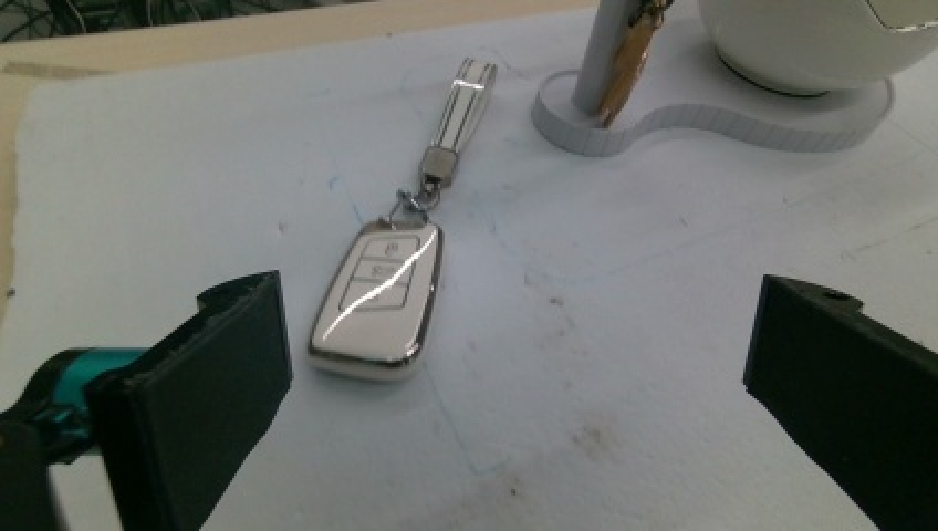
What depth would a depth sensor at the camera report for the key fob near (370,330)? Reply in plain English. The depth is 167 mm.
Can I get the width of the key fob near (370,330)? Reply in plain English. Around 37 mm across.
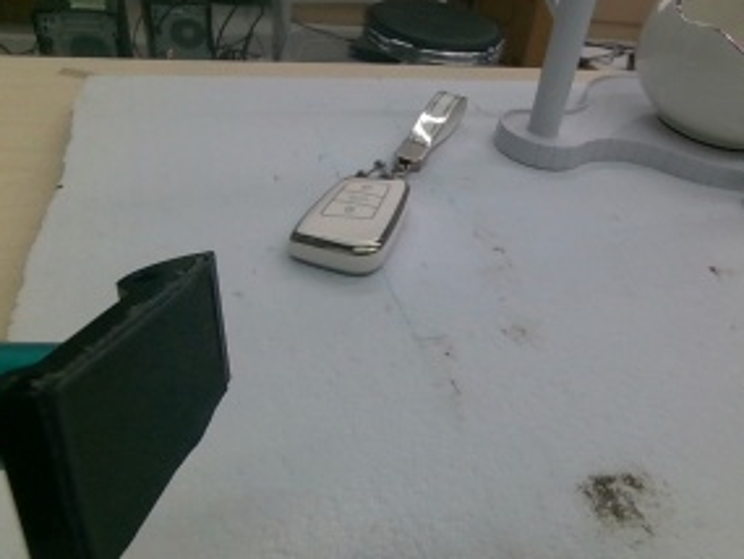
What depth would a depth sensor at the camera report for the fob near (343,236)? Reply in plain English. The depth is 240 mm.
Can I get the width of the fob near (343,236)? Reply in plain English. Around 39 mm across.
